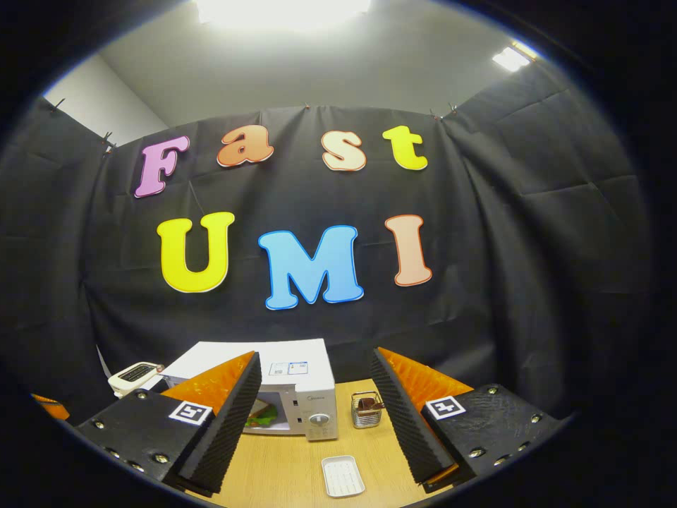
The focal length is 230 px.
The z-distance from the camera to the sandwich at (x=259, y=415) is 43.5 centimeters.
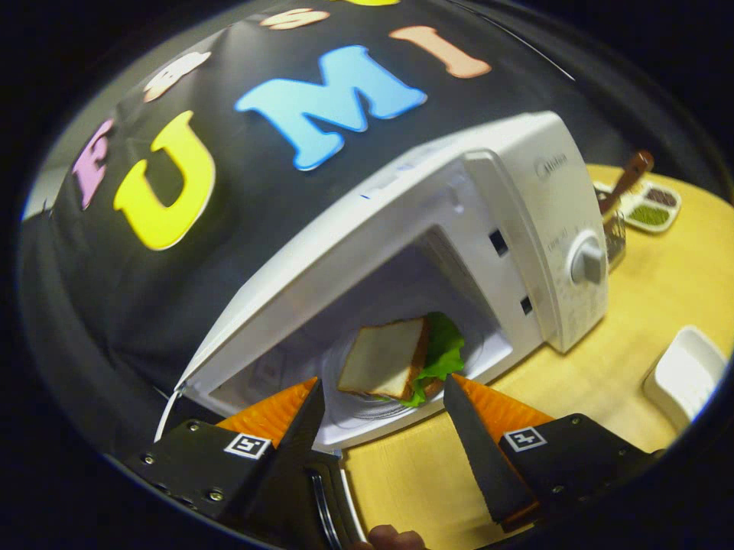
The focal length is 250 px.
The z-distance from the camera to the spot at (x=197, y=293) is 45.2 centimeters.
